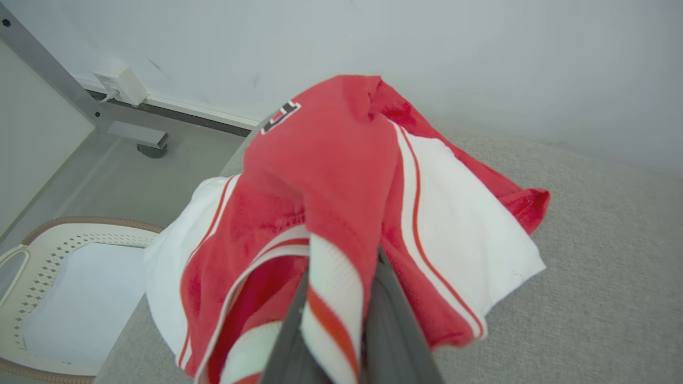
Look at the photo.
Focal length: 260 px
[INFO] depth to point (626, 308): 17cm
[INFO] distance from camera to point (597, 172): 22cm
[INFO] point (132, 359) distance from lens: 17cm
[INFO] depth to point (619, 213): 20cm
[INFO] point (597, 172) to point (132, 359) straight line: 40cm
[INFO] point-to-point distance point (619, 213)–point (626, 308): 8cm
